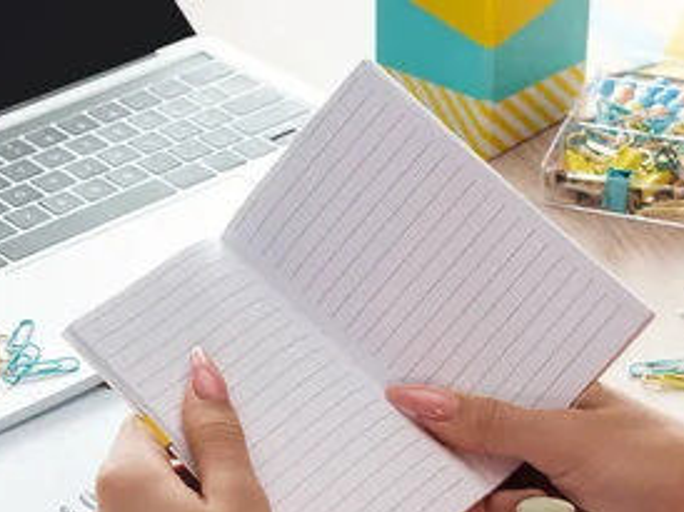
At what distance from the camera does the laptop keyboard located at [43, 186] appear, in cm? Around 122.1cm
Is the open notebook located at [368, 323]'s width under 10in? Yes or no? Yes
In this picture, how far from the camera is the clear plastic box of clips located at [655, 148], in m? Around 1.204m
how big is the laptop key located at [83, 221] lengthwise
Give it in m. Around 0.090m
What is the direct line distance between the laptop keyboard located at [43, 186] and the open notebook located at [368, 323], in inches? Around 11.2in
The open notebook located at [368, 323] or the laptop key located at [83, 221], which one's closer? The open notebook
